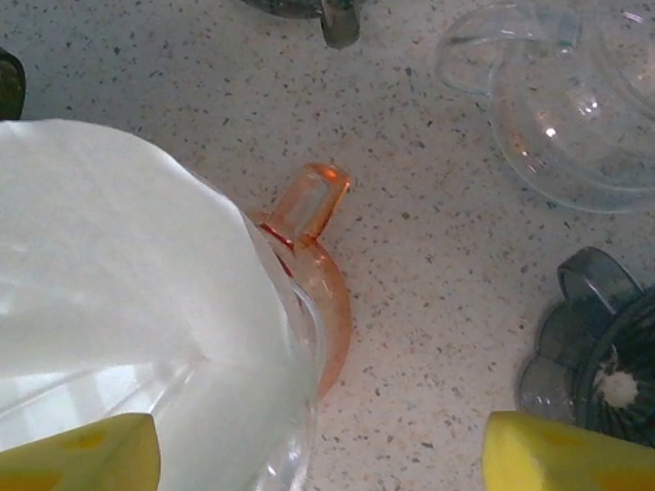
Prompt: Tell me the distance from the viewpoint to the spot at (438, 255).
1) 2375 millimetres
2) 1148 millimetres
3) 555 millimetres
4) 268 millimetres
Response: 4)

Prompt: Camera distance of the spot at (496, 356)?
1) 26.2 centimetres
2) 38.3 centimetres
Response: 1)

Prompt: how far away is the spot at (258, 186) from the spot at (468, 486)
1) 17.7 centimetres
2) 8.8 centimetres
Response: 1)

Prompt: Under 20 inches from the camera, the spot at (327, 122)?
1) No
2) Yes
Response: 2)

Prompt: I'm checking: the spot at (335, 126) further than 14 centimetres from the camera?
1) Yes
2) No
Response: 1)

